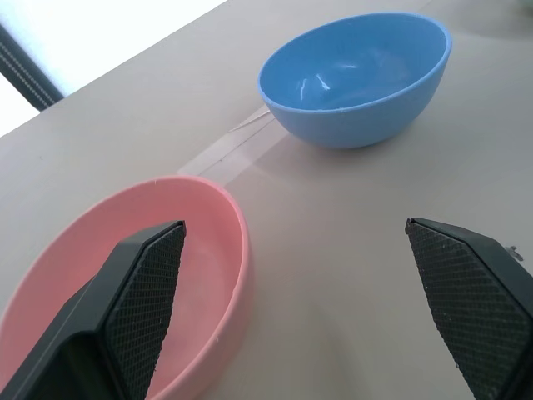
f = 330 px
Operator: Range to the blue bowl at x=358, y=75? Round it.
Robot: about 30 centimeters
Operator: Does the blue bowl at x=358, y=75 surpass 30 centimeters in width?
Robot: no
